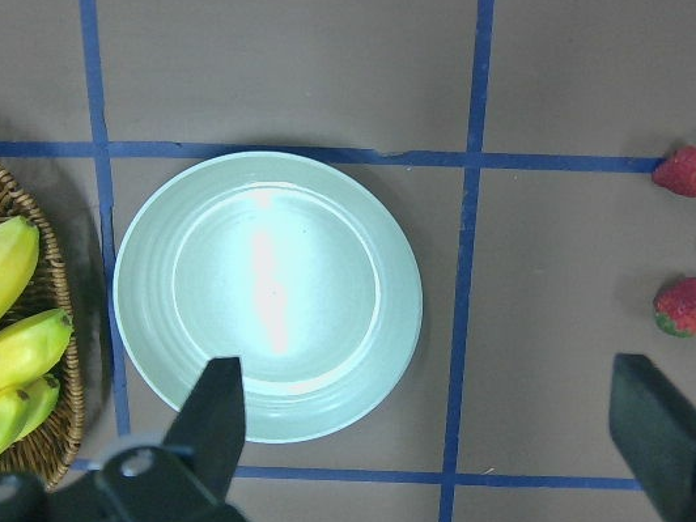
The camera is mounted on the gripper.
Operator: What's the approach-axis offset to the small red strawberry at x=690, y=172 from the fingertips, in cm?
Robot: approximately 21.6 cm
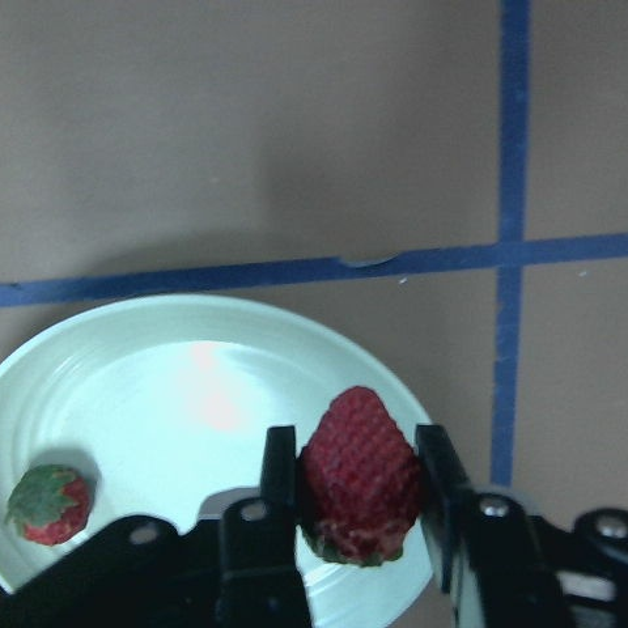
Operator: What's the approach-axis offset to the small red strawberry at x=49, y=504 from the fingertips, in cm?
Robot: approximately 7.3 cm
